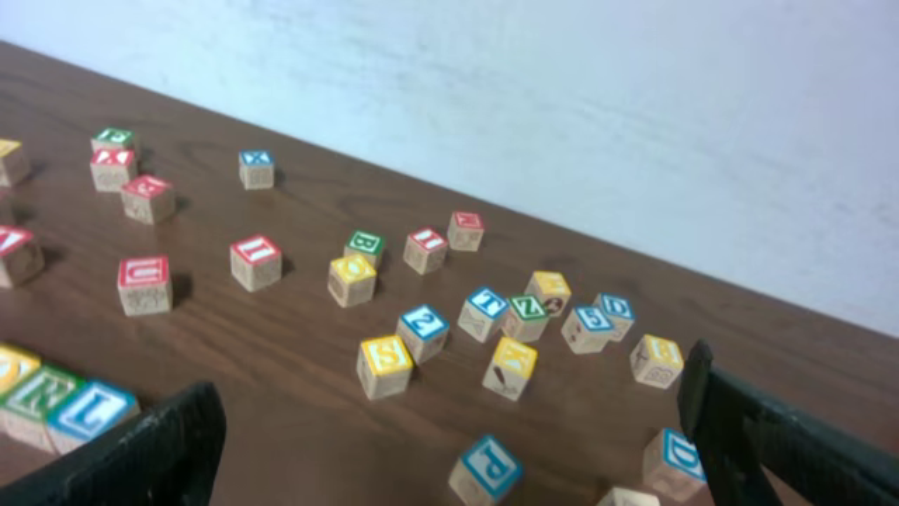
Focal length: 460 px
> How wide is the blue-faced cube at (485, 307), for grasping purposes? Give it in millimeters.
Close to 35 millimeters.
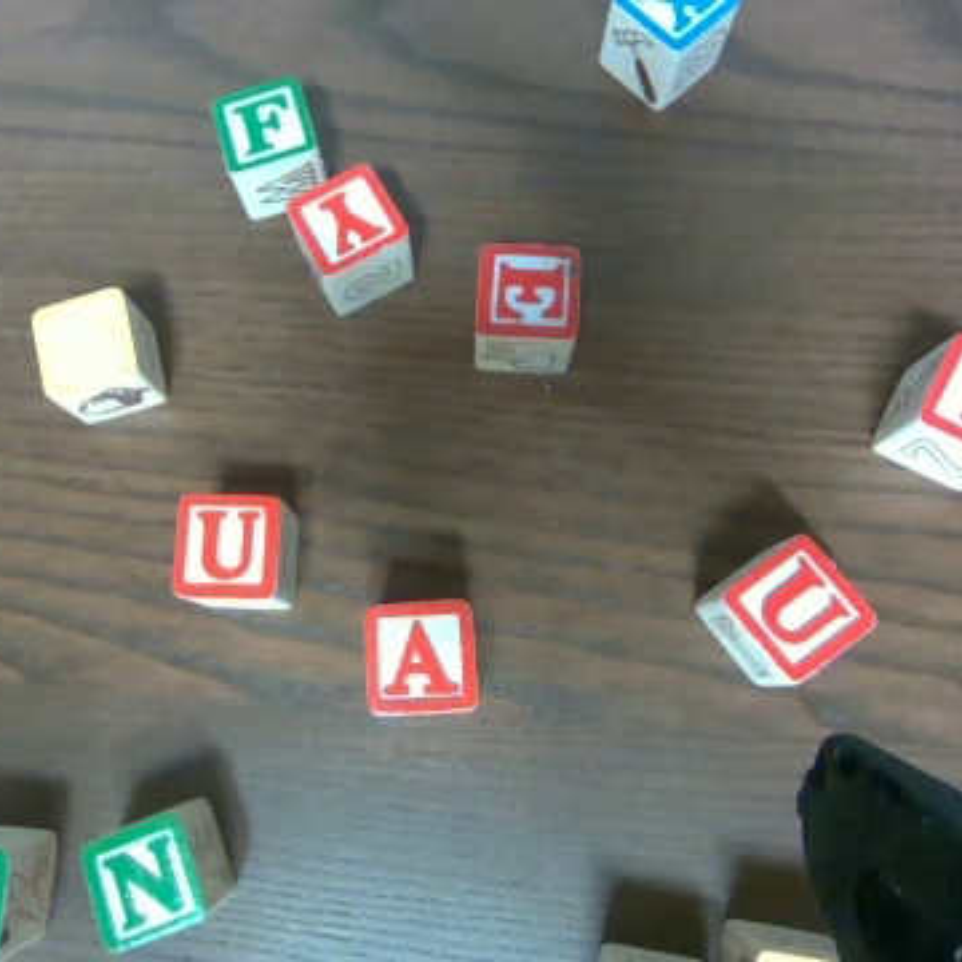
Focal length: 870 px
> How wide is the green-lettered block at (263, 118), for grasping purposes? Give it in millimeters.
Close to 30 millimeters.
